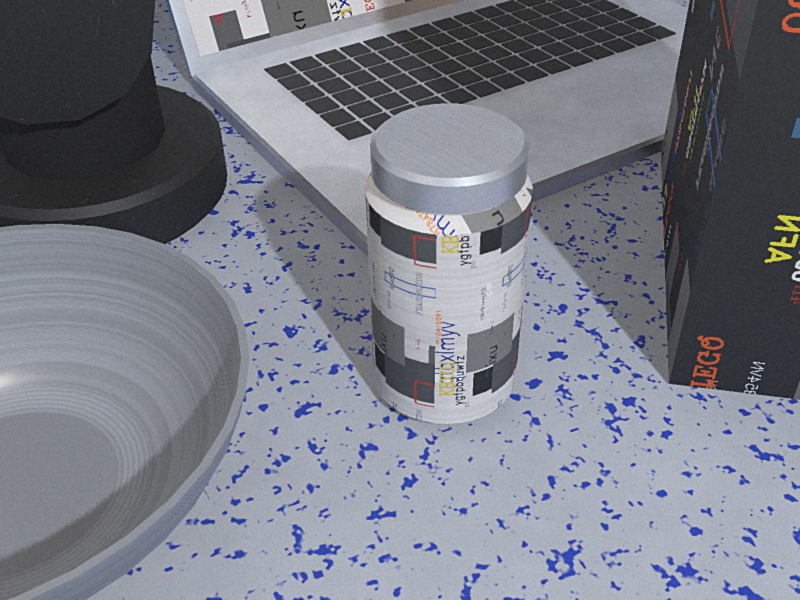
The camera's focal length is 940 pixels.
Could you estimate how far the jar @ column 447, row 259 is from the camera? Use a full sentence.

The depth of the jar @ column 447, row 259 is 33.1 cm.

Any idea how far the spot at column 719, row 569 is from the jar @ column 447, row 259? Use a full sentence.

Measured point to point, the spot at column 719, row 569 and the jar @ column 447, row 259 are 14.7 cm apart.

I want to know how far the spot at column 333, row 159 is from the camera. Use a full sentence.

The spot at column 333, row 159 lies at roughly 53.3 cm from the camera.

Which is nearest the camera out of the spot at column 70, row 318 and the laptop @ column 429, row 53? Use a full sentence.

Of the laptop @ column 429, row 53 and the spot at column 70, row 318, the one nearer the lens is the spot at column 70, row 318.

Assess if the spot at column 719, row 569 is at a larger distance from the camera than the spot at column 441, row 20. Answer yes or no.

No.

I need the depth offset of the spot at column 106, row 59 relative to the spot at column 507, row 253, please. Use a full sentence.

The depth offset of the spot at column 106, row 59 relative to the spot at column 507, row 253 is 8.4 cm.

